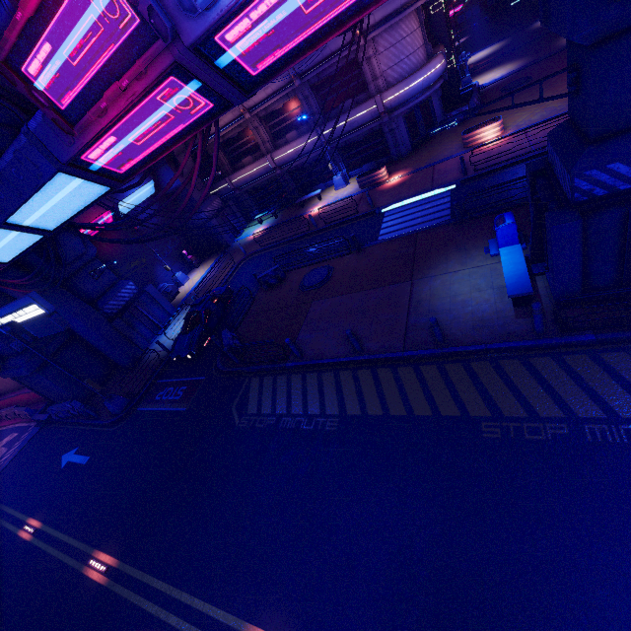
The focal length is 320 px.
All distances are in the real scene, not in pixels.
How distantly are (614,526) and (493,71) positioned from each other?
37496 mm

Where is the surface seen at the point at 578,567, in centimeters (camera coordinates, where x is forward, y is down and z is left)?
(559, 447, -466)

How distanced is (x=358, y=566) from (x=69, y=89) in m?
11.7

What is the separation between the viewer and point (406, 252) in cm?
1490

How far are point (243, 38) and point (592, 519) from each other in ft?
35.4

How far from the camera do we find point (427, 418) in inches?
348

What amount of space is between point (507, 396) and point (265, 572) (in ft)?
25.1

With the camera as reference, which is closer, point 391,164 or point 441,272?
point 441,272

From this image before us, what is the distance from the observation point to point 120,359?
2028 cm

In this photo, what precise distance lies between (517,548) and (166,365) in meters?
18.2

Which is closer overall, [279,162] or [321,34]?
[321,34]

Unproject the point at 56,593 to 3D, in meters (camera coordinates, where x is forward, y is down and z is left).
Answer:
(10.69, 9.40, 8.77)

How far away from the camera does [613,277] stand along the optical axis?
8.35 meters

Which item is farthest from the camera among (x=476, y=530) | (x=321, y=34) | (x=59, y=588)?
(x=59, y=588)

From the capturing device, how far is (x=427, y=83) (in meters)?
21.4

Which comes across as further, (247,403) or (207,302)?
(207,302)

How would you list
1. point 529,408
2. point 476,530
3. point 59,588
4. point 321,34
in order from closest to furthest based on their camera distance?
point 321,34
point 476,530
point 529,408
point 59,588

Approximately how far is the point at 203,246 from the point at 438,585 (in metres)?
30.8

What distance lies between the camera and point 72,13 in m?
5.17

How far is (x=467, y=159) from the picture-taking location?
62.0ft

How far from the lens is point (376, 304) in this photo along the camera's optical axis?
13.2 m

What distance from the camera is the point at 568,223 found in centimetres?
759

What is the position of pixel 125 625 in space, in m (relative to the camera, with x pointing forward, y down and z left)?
(8.75, 8.60, 5.26)
